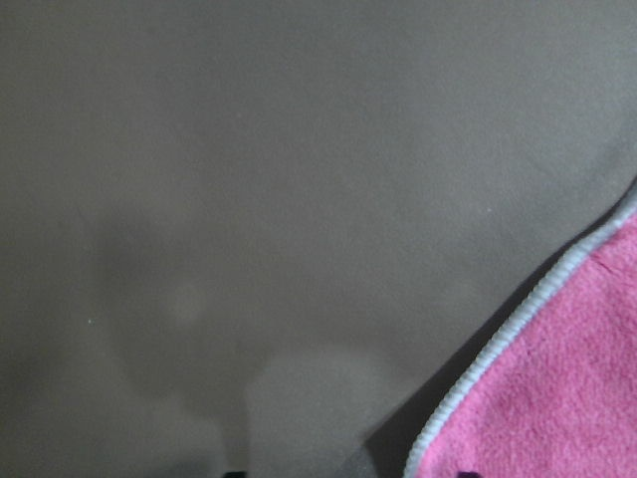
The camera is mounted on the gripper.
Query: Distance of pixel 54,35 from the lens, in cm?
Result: ~15.8 cm
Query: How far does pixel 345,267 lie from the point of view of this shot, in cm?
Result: ~15.9 cm
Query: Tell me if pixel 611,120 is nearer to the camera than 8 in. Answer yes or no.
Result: yes
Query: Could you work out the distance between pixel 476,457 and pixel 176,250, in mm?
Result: ~126 mm
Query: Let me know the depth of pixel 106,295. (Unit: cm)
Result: ~16.2 cm
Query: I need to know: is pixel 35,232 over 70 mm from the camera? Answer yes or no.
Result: yes
